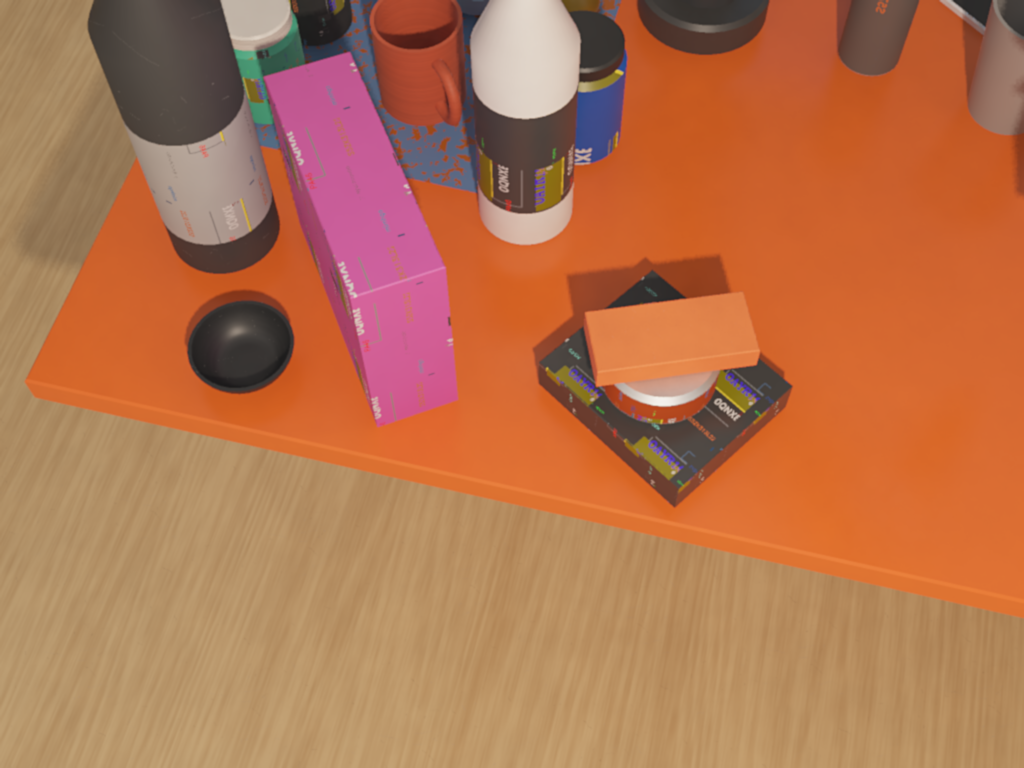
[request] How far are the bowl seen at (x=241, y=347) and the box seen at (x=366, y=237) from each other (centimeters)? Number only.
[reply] 20.5
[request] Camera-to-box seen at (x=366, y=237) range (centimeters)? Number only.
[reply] 84.4
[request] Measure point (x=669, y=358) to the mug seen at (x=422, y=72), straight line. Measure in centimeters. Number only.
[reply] 33.6
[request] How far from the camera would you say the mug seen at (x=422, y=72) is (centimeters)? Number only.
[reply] 105.7
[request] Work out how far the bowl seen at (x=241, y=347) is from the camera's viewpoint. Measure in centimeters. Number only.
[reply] 100.2
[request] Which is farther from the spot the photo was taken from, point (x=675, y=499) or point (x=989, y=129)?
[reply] point (x=989, y=129)
